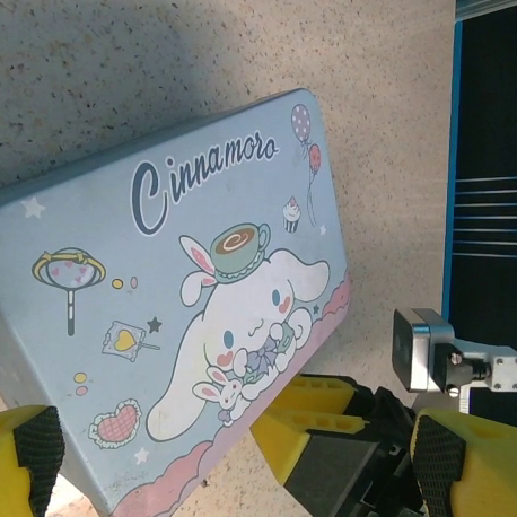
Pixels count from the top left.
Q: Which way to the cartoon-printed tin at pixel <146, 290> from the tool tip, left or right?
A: Should be left.
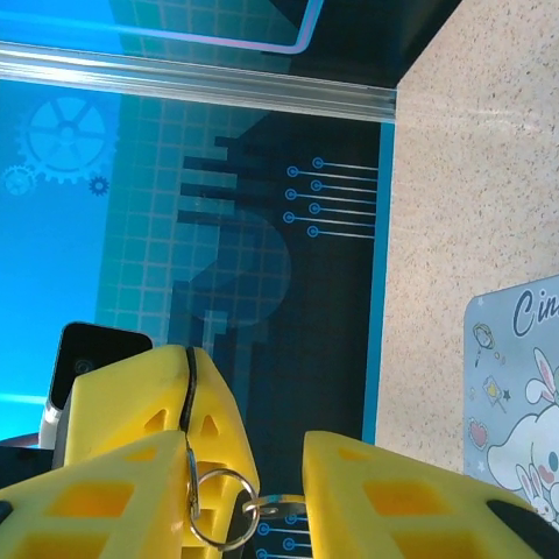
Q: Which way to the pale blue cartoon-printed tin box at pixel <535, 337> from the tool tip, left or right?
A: Should be right.
